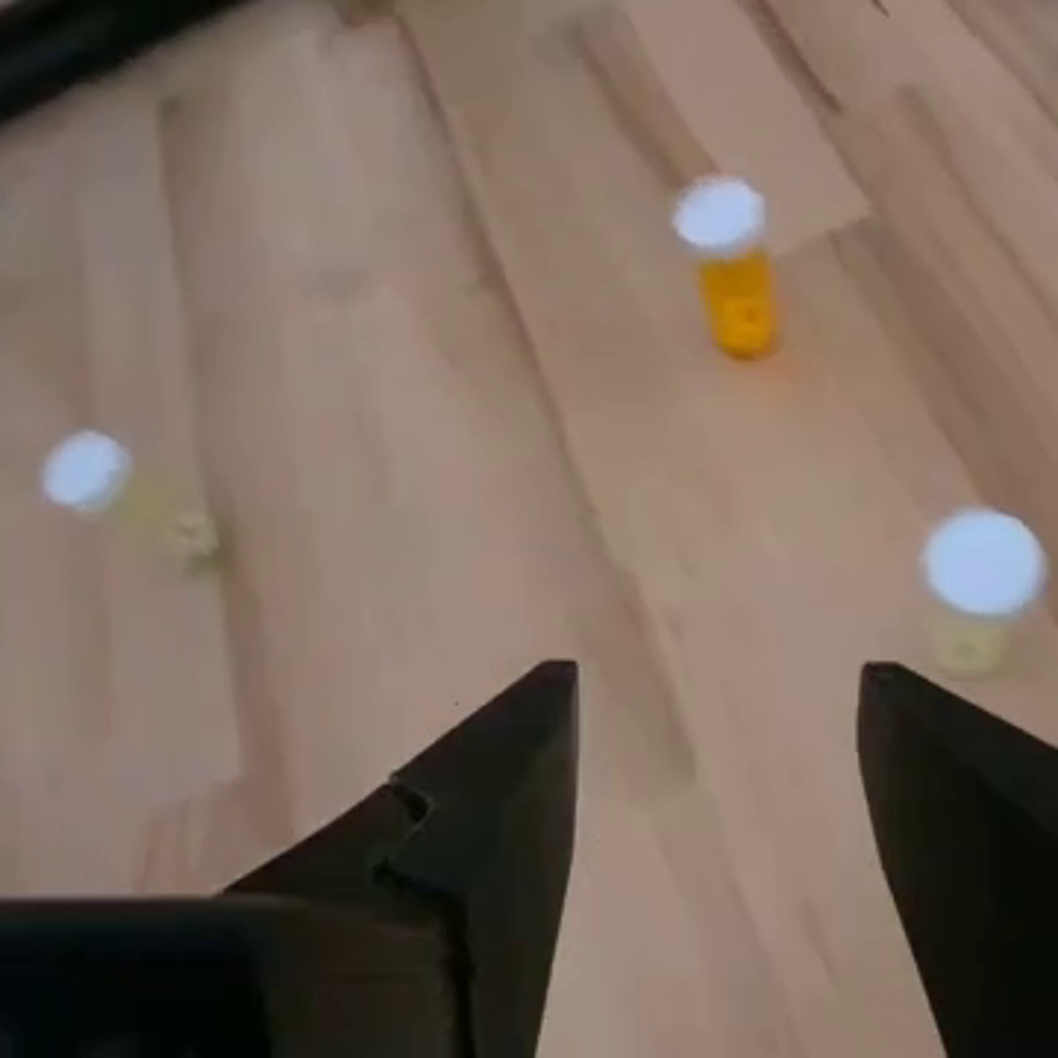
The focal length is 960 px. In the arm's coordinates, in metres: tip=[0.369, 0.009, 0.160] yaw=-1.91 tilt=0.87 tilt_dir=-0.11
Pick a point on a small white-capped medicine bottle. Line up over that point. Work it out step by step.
Small white-capped medicine bottle: at (983, 559)
Spot straight below the gripper: (851, 884)
Offset right in the picture ≈ 0.040 m
Offset up in the picture ≈ 0.061 m
Picture right, in the arm's axes = (cos(yaw), sin(yaw)) = (cos(-1.91), sin(-1.91)) = (-0.333, -0.943)
Picture up, in the arm's axes = (-sin(yaw), cos(yaw)) = (0.943, -0.333)
Move = offset right × picture right + offset up × picture up = 0.040 × (-0.333, -0.943) + 0.061 × (0.943, -0.333) = (0.044, -0.058) m
Goal = tip + move = (0.369, 0.009) + (0.044, -0.058) = (0.413, -0.049) m
Length of the move = √(0.044² + (-0.058)²) = 0.073 m
Already lined up (within 0.02 m)? 0.073 ≥ 0.02, so no
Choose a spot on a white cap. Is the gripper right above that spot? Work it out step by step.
White cap: at (721, 204)
Spot straight below the gripper: (851, 884)
Offset right in the picture ≈ -0.015 m
Offset up in the picture ≈ 0.183 m
Picture right, in the arm's axes = (cos(yaw), sin(yaw)) = (cos(-1.91), sin(-1.91)) = (-0.333, -0.943)
Picture up, in the arm's axes = (-sin(yaw), cos(yaw)) = (0.943, -0.333)
Move = offset right × picture right + offset up × picture up = -0.015 × (-0.333, -0.943) + 0.183 × (0.943, -0.333) = (0.178, -0.047) m
Goal = tip + move = (0.369, 0.009) + (0.178, -0.047) = (0.547, -0.038) m
Length of the move = √(0.178² + (-0.047)²) = 0.184 m
Lined up (within 0.02 m)? 0.184 ≥ 0.02, so no
